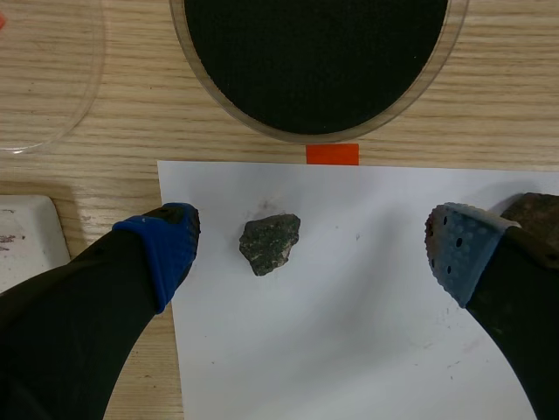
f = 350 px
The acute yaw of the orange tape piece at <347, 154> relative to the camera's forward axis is 86°.
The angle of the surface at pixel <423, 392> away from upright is 89°.
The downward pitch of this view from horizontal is 69°.
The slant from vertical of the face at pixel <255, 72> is 88°.
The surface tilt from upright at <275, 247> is 73°.
